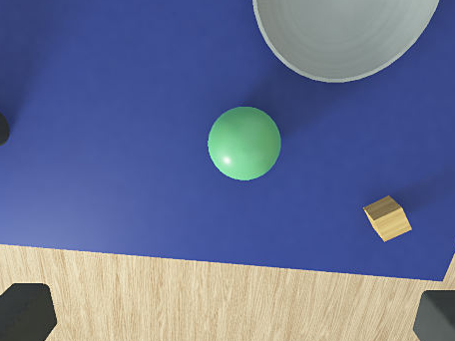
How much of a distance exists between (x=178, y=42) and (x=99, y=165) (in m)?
0.15

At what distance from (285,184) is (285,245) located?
0.08m

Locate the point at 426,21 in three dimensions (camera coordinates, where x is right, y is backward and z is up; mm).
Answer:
(159, -255, 119)

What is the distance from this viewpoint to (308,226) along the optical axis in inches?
13.92

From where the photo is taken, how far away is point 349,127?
1.032 feet

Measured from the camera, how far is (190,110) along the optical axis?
314 millimetres

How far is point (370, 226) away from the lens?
13.79 inches

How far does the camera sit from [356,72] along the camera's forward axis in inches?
10.75

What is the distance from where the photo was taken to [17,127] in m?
0.33

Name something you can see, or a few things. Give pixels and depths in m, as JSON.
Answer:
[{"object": "block", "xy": [387, 218], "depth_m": 0.314}, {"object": "bowl", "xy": [344, 6], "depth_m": 0.276}, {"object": "ball", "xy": [245, 143], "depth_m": 0.256}]

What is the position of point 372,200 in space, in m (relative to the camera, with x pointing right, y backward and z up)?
(0.159, -0.340, -0.034)

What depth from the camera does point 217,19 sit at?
287mm

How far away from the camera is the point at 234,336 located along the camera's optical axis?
1266mm
